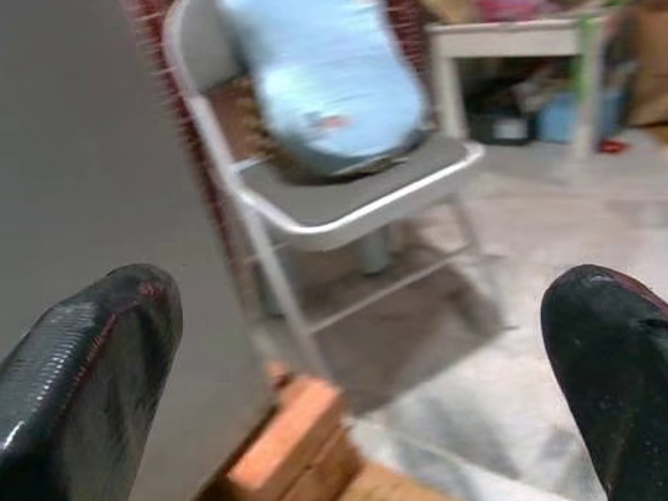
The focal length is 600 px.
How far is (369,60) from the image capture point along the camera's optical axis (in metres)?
1.04

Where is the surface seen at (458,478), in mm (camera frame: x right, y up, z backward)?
(195, -360, -928)

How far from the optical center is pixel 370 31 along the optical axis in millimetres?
1054

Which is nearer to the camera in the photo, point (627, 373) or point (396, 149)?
point (627, 373)

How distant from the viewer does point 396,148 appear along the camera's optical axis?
3.311 ft

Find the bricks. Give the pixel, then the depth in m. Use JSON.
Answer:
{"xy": [295, 457], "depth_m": 0.848}

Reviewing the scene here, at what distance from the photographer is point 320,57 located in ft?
3.33

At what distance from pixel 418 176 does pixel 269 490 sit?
527mm

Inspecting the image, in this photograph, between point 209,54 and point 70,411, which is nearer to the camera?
point 70,411

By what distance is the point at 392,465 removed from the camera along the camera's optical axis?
0.97m

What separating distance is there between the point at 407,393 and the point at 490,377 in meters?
0.15

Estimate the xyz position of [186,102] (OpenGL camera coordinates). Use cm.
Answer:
(-26.4, 26.3, -106.7)

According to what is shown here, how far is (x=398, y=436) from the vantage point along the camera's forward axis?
1016mm

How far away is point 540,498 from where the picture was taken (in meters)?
0.88

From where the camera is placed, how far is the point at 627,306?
80 mm

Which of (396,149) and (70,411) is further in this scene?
(396,149)

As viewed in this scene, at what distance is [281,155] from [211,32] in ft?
0.83

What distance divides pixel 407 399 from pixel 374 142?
0.46 metres
